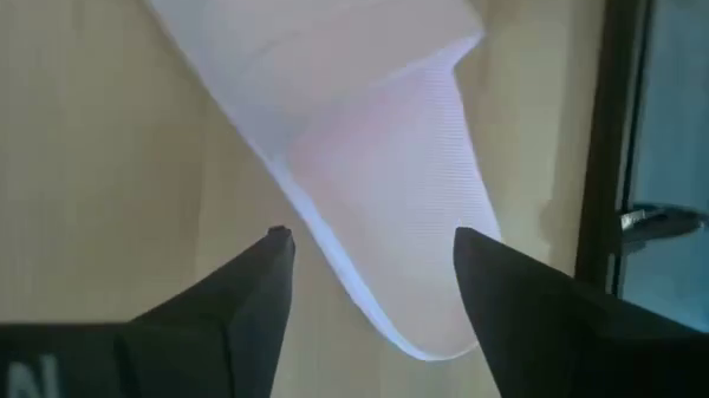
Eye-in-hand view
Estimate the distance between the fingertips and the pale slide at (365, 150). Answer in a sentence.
Measured at the fingertips, my distance to the pale slide at (365, 150) is 79 mm.
